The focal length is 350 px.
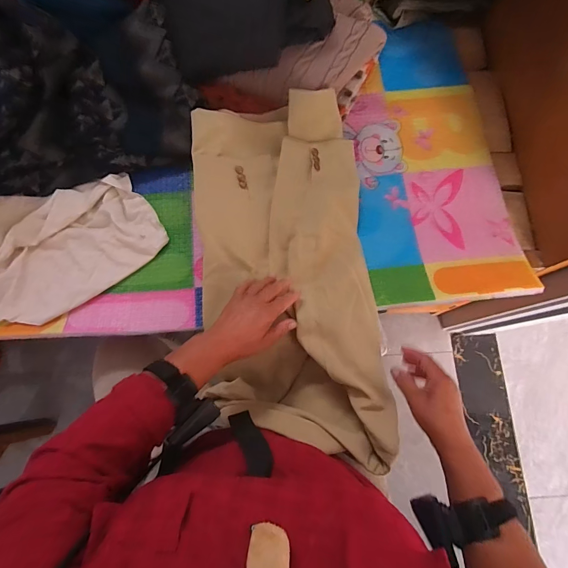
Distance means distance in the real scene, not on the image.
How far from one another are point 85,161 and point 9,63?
0.170 m

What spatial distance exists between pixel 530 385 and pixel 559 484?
273mm

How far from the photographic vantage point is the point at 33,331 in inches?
21.36

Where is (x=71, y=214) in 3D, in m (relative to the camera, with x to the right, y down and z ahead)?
(-0.378, -0.124, 0.625)

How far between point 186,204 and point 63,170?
0.227 meters

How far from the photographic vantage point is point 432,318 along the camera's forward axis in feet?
3.662

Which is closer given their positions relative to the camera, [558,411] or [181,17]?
[181,17]

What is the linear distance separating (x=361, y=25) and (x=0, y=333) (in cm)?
78.4

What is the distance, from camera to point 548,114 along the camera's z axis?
619 mm

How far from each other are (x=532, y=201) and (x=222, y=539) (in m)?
0.736

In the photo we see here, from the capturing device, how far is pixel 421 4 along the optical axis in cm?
72.4

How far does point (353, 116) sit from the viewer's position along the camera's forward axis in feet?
2.294

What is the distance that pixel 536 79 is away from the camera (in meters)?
0.636

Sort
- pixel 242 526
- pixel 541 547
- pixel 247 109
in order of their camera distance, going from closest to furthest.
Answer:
pixel 242 526 → pixel 247 109 → pixel 541 547

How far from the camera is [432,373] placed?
0.469 metres

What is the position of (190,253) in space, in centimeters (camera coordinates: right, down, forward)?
(-16.6, -5.5, 62.3)

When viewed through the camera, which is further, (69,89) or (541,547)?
(541,547)

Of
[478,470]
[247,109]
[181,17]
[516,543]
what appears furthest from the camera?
[247,109]

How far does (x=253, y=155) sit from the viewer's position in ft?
2.098

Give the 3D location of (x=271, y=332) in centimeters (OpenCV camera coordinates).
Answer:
(-1.8, 7.0, 50.4)

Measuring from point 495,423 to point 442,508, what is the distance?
80.7 cm

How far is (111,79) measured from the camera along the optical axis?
66.4 cm

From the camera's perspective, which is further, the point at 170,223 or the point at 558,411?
the point at 558,411
